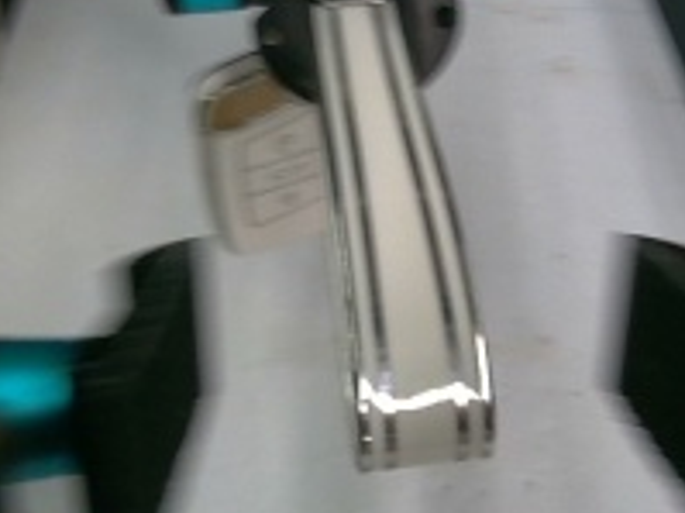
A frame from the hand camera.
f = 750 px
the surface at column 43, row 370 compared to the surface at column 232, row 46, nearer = the surface at column 43, row 370
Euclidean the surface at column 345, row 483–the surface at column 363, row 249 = 14 cm
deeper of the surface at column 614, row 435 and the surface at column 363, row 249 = the surface at column 614, row 435
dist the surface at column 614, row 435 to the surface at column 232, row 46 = 22 cm
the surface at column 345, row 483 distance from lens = 22 cm
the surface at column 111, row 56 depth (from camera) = 31 cm
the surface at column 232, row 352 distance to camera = 24 cm
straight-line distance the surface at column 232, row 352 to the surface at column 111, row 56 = 15 cm
